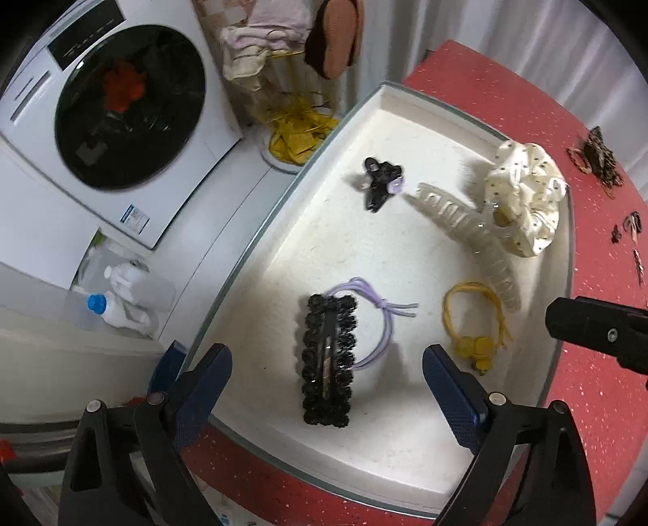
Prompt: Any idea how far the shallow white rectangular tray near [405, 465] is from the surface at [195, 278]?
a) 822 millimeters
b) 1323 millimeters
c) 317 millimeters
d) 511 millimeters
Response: a)

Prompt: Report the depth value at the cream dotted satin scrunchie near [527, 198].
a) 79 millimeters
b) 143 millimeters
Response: b)

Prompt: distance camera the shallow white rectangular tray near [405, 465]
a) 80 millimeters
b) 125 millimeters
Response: b)

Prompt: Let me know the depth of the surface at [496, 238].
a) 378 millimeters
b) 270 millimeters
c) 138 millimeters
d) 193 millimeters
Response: c)

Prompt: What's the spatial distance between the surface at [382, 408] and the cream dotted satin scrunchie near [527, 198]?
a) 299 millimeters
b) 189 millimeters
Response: b)

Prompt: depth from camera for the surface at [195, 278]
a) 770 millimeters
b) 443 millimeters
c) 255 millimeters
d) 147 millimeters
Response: a)

